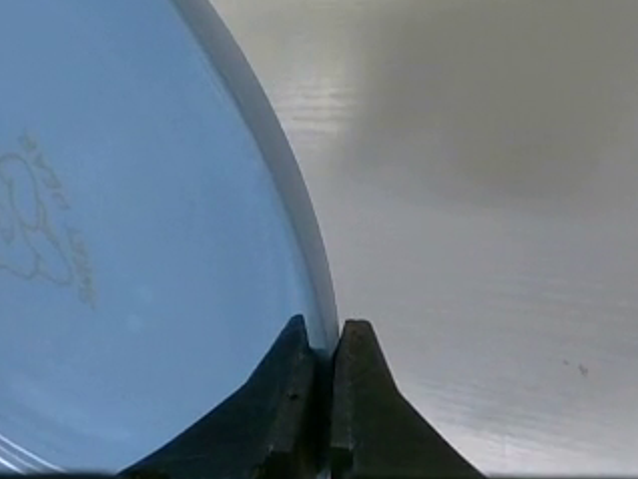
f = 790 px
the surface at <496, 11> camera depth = 29.6cm
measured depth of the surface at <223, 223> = 15.2cm
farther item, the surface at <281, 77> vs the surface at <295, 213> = The surface at <281, 77>
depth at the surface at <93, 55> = 14.8cm
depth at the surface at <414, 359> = 33.5cm
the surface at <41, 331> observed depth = 20.1cm
